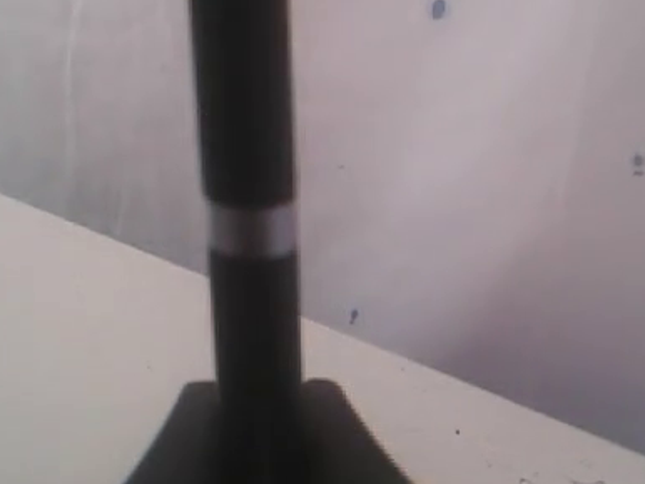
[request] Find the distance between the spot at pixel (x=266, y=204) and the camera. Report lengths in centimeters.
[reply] 8.8
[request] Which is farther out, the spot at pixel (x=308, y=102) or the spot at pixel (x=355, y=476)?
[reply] spot at pixel (x=308, y=102)
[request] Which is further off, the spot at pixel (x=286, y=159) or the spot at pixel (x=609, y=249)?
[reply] spot at pixel (x=609, y=249)
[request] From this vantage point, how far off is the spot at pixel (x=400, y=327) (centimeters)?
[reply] 51.7
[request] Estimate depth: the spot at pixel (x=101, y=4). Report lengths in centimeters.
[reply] 51.8
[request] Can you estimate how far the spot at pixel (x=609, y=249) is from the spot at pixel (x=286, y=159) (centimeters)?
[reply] 35.7
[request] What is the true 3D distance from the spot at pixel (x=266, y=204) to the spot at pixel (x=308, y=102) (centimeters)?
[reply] 38.9
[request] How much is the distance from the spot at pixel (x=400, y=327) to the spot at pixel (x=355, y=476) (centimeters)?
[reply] 42.9
